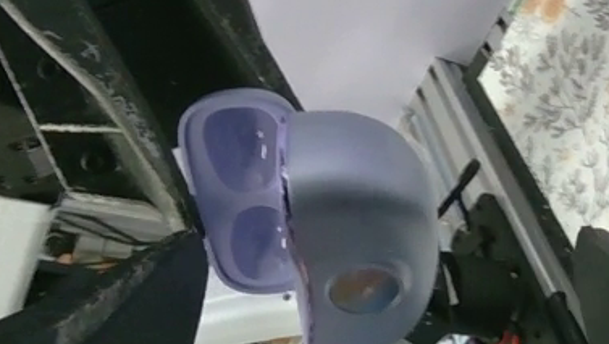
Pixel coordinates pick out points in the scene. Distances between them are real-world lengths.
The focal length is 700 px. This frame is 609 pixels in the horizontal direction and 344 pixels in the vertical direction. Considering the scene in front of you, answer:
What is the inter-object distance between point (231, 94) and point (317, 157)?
0.107ft

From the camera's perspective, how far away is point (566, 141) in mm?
528

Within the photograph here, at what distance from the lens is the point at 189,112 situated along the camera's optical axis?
6.00 inches

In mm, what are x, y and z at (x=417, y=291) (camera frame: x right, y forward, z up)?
(25, 149, -26)

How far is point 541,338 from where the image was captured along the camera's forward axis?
0.498m

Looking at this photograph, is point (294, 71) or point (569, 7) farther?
point (294, 71)

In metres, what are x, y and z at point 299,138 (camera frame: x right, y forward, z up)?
(0.000, 0.133, 0.006)

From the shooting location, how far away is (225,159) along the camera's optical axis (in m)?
0.156

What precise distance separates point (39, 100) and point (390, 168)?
0.412 ft

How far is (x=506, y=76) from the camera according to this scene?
62.6cm

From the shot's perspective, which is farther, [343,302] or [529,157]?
[529,157]

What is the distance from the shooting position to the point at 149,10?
22.4 cm

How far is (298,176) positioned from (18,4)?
0.101m

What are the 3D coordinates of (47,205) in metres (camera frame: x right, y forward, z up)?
(-0.130, 0.377, -0.017)

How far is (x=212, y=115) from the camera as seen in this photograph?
153 millimetres

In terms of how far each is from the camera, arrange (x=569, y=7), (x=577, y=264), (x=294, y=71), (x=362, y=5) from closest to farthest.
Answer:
(x=577, y=264), (x=569, y=7), (x=362, y=5), (x=294, y=71)

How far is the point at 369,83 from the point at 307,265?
2.163 feet

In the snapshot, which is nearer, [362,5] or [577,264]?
[577,264]

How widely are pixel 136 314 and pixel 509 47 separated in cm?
57.7

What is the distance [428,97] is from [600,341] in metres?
0.650

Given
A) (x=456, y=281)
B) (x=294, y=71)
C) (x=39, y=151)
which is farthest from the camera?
(x=294, y=71)

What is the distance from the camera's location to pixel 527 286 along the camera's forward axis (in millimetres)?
523

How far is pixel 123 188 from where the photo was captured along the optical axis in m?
0.209
